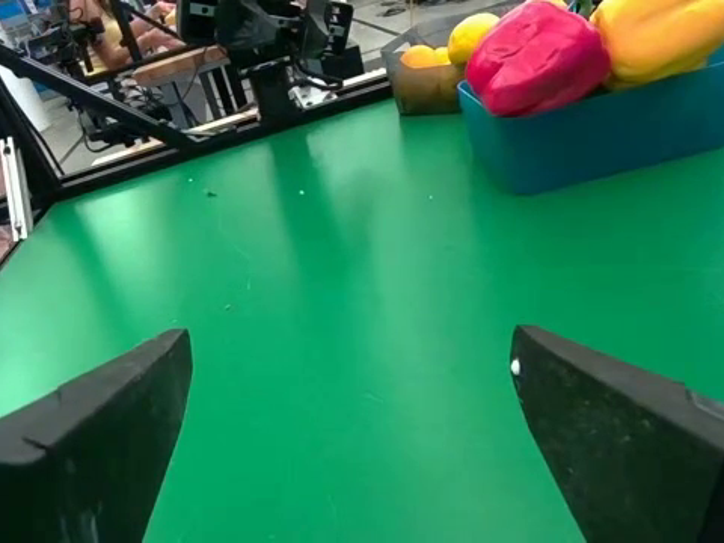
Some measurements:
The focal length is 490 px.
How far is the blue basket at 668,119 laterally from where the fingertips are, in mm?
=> 270 mm right, more or less.
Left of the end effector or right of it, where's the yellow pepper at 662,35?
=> Should be right.
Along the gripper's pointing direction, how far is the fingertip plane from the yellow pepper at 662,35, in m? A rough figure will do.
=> 0.27 m forward.
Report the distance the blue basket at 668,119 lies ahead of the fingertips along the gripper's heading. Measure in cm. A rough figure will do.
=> Still 29 cm.
